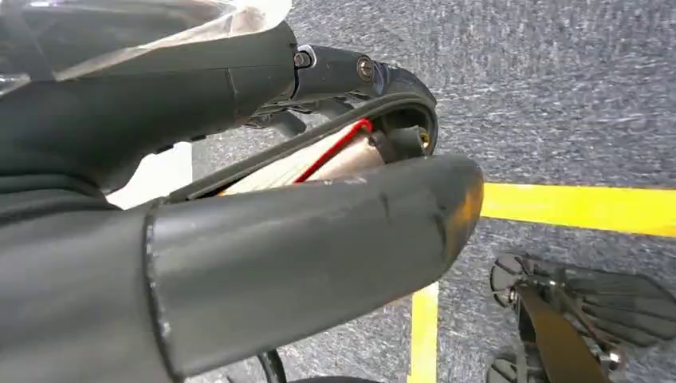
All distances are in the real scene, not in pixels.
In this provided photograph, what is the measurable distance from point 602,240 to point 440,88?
34.4 cm

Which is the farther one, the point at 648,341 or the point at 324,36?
the point at 324,36

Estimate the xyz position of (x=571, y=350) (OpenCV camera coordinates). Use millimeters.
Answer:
(200, 134, 292)

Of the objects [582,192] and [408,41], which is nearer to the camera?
[582,192]

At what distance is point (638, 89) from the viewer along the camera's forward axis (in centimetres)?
42.9

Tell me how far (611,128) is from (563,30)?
6.02 inches

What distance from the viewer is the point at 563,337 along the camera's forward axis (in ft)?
1.018

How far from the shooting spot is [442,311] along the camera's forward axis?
0.649m

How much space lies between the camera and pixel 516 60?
527 millimetres

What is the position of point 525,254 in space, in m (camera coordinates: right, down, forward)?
(0.292, 0.095, 0.533)

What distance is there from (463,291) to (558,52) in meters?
0.407

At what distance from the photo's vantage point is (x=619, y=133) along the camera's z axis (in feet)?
1.459

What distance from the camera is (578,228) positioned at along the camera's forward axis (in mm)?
482

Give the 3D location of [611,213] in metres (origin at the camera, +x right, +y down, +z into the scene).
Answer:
(0.365, 0.026, 0.455)

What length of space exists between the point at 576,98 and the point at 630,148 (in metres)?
0.092

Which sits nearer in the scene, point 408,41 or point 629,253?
point 629,253

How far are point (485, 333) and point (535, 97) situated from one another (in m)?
0.395

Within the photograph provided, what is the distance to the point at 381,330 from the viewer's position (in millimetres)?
761

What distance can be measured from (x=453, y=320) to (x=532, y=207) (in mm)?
253

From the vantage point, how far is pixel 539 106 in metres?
0.509

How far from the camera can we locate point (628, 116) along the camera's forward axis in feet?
1.434
